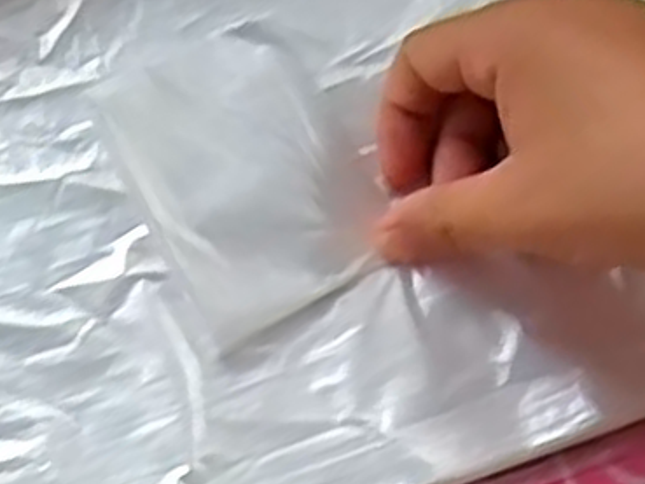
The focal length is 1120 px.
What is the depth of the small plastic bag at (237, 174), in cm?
31.8
